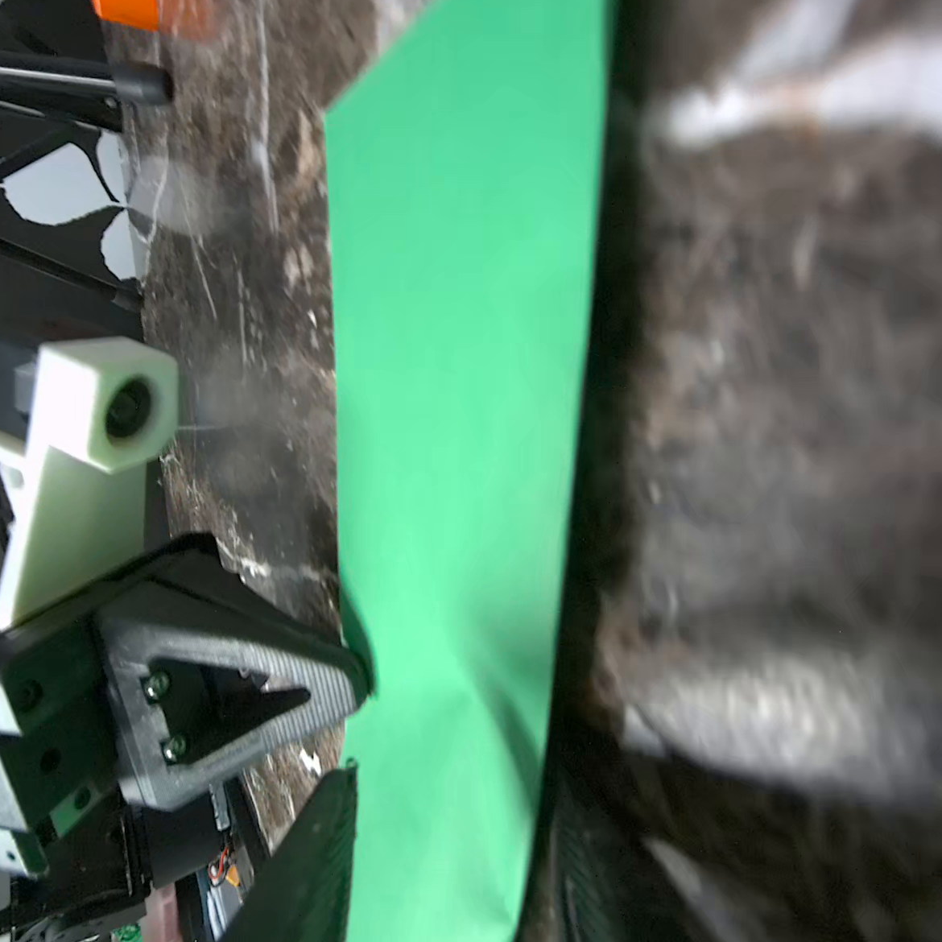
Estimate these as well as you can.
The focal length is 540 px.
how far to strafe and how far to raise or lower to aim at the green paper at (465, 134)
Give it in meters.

Just 0.002 meters to the right and 0.095 meters up.

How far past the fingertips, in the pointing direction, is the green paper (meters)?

Approximately 0.041 meters.

